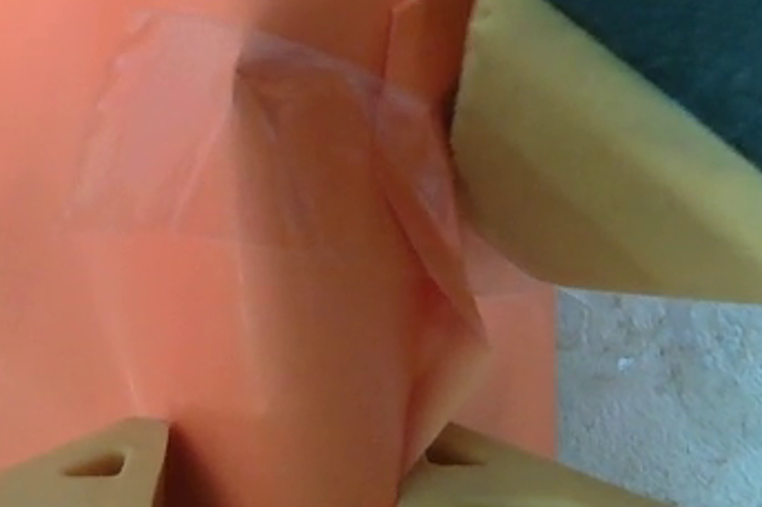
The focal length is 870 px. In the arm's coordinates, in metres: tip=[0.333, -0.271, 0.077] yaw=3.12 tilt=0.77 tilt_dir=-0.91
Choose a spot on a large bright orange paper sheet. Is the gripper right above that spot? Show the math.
Large bright orange paper sheet: at (16, 9)
Where the gripper would land: (273, 453)
Gap right in the picture ≈ -0.039 m
Gap up in the picture ≈ 0.054 m
Picture right, in the arm's axes = (cos(yaw), sin(yaw)) = (cos(3.12), sin(3.12)) = (-1.000, 0.022)
Picture up, in the arm's axes = (-sin(yaw), cos(yaw)) = (-0.022, -1.000)
Move = gap right × picture right + gap up × picture up = -0.039 × (-1.000, 0.022) + 0.054 × (-0.022, -1.000) = (0.038, -0.055) m
Target = tip + move = (0.333, -0.271) + (0.038, -0.055) = (0.371, -0.326) m
Distance to move = √(0.038² + (-0.055)²) = 0.067 m
Lined up (within 0.02 m)? 0.067 ≥ 0.02, so no
